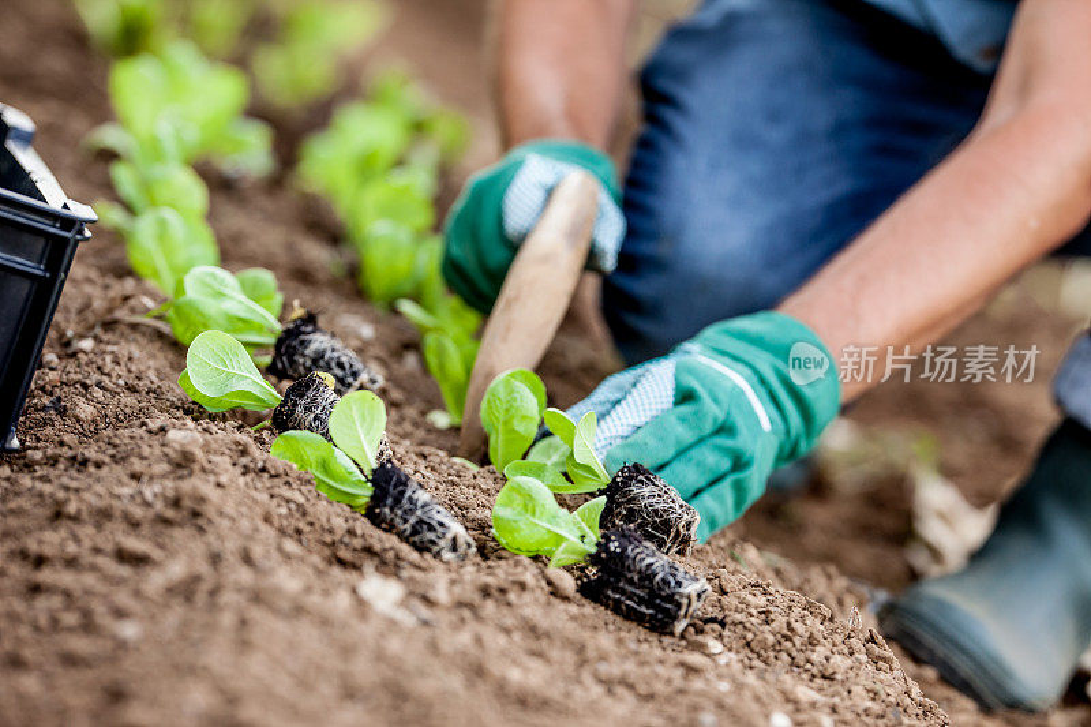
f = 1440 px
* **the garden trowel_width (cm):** 4.4
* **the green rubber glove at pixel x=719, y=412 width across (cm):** 11.3
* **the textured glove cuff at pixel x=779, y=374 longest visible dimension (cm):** 9.6
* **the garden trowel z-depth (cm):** 95.0
